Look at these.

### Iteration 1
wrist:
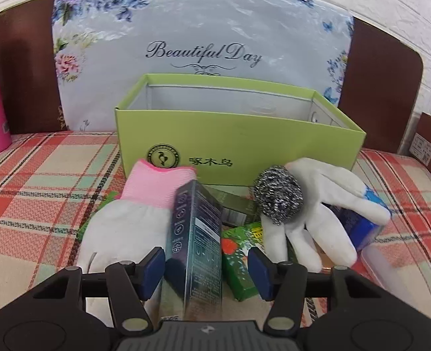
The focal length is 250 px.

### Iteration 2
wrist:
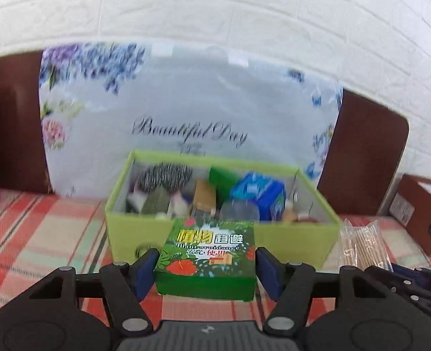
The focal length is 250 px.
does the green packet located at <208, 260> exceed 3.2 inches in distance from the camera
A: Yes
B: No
A: Yes

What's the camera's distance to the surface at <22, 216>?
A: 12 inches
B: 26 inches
A: 12 inches

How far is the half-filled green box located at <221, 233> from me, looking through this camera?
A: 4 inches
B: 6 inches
B: 6 inches

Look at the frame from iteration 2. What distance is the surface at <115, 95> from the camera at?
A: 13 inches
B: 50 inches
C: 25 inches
A: 13 inches

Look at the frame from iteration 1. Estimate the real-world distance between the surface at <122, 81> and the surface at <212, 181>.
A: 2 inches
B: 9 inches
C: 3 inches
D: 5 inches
B: 9 inches

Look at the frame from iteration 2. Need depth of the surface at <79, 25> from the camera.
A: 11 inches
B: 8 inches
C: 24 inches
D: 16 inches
A: 11 inches

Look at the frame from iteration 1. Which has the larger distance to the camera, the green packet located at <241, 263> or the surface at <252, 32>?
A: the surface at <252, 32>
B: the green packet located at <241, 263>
A: the surface at <252, 32>

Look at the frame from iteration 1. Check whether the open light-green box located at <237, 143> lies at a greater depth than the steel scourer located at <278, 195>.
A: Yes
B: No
A: Yes

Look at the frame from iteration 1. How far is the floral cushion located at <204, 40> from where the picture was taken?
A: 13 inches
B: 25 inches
A: 13 inches

